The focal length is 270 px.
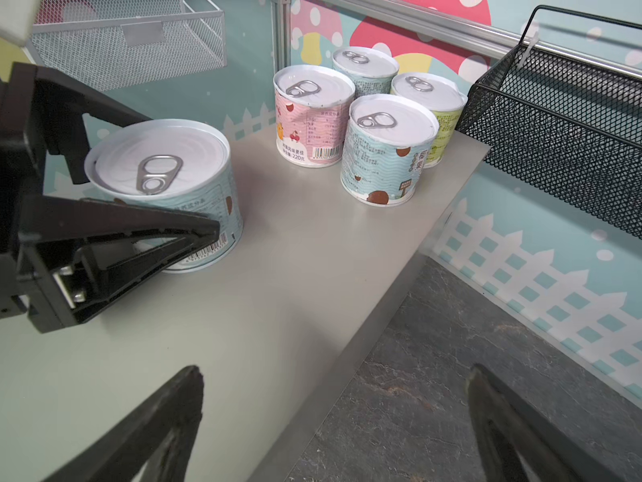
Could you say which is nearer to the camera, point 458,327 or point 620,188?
point 620,188

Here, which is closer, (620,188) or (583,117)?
(620,188)

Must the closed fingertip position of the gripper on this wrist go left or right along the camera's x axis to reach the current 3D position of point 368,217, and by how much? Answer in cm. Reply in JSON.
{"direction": "right", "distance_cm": 3.8}

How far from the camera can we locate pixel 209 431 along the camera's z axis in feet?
0.447

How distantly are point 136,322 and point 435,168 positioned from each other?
285mm

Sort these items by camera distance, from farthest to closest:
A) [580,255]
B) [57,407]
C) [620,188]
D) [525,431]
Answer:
[580,255] → [620,188] → [57,407] → [525,431]

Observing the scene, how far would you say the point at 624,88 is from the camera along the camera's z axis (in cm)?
31.2

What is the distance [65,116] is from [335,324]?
0.657 feet

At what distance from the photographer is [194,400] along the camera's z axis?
91 mm

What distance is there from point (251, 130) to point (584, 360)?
96.0 cm

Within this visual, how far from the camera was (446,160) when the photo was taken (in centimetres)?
29.5

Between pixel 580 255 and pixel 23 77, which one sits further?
pixel 580 255

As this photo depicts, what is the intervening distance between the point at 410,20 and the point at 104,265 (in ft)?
1.814

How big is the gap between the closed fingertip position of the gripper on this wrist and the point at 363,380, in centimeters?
43.5

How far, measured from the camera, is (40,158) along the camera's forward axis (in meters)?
0.145

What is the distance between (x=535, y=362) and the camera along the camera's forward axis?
0.521 meters

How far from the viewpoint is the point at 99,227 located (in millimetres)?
119

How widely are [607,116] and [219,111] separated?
750 mm

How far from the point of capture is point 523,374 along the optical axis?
0.507 metres

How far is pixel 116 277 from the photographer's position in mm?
149

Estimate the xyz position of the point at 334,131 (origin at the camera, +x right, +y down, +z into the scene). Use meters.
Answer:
(0.013, -0.095, 0.246)

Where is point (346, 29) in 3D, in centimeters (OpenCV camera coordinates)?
(5.7, -43.5, 57.2)

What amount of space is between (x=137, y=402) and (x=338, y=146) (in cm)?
22.8

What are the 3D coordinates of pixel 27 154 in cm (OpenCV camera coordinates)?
(-13.3, -3.7, 12.8)

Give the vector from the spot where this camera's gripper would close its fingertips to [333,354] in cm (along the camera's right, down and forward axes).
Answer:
(0.4, 1.5, 6.5)

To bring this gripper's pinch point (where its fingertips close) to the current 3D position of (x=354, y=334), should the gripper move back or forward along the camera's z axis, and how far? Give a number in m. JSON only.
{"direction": "forward", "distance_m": 0.076}

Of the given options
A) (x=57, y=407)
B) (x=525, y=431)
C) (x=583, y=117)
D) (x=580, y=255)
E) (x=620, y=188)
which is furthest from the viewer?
(x=580, y=255)
